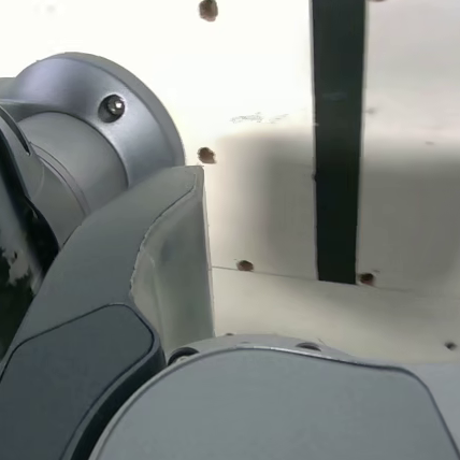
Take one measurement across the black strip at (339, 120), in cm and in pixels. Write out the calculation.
True size ≈ 1.9 cm
Opposite edges: (314, 120), (361, 121)
Size in the image = √((361 - 314)² + (121 - 120)²) = 47 px
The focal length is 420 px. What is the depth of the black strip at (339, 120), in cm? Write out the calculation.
Distance from the camera = focal length · true size / size in the image = 420 · 1.9 / 47 = 17.0 cm
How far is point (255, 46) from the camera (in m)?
0.172
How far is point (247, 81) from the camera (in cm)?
18.1
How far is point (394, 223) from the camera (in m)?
0.193
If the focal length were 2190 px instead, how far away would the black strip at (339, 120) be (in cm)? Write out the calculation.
Distance from the camera = focal length · true size / size in the image = 2190 · 1.9 / 47 = 88.5 cm
